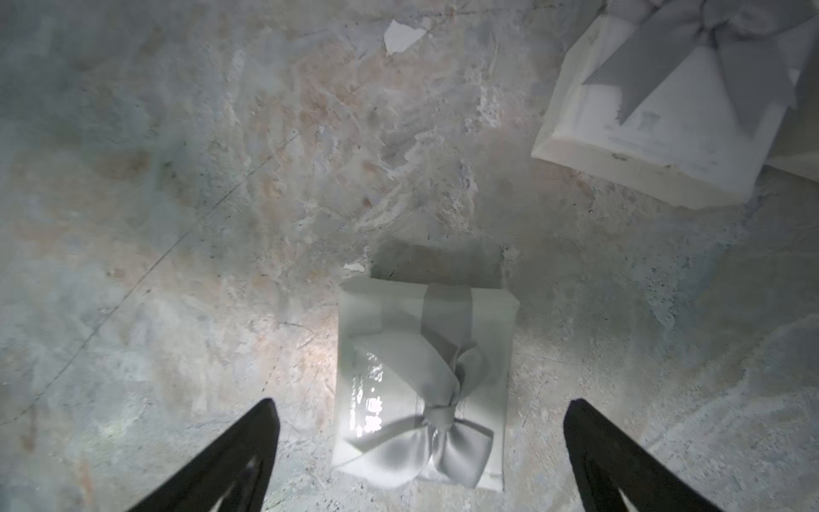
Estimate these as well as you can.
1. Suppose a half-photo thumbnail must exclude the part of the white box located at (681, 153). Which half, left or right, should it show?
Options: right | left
left
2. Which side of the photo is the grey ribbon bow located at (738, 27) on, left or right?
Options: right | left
right
